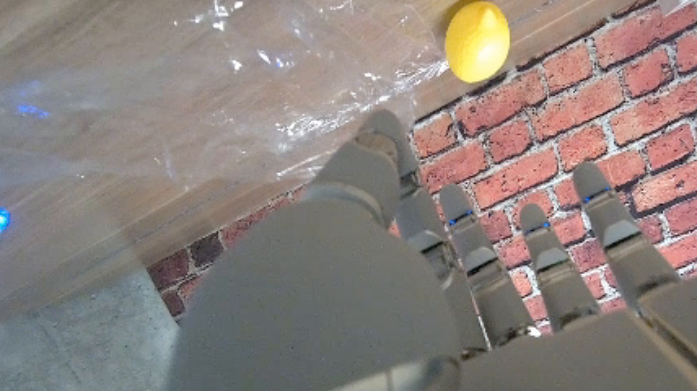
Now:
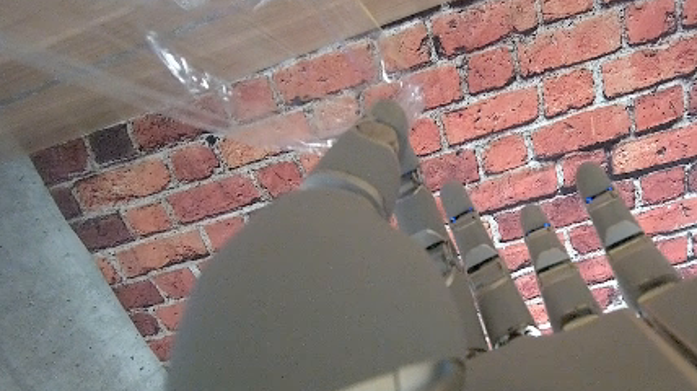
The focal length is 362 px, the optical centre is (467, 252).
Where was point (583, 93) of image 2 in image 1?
[596, 145]
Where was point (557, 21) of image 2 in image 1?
[563, 91]
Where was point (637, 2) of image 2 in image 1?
[632, 62]
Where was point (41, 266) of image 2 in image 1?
[154, 358]
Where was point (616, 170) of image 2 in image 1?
[639, 207]
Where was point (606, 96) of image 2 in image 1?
[618, 145]
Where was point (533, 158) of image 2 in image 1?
[558, 209]
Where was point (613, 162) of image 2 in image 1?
[635, 201]
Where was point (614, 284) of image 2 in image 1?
hidden
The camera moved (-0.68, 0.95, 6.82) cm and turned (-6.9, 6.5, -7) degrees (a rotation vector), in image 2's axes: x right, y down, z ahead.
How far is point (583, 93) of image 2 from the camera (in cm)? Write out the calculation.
Same point in image 1: (596, 145)
Lens distortion: small, but non-square pixels can throw off triangulation
Depth: about 65.9 cm
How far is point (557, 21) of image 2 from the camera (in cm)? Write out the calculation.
Same point in image 1: (563, 91)
Lens distortion: small, but non-square pixels can throw off triangulation
Depth: about 62.2 cm
